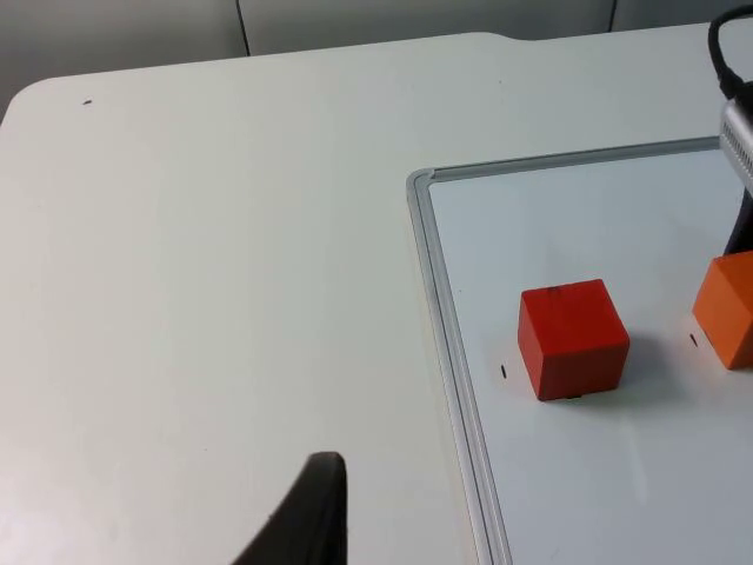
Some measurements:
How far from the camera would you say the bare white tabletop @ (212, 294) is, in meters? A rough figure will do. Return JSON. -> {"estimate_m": 0.53}
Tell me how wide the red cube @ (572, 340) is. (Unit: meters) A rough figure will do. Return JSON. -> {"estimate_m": 0.07}
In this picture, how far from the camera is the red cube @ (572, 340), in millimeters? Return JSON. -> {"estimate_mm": 410}
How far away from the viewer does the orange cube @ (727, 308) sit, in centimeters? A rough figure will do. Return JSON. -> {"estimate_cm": 44}
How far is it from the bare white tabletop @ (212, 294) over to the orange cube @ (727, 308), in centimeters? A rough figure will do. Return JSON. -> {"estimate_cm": 34}
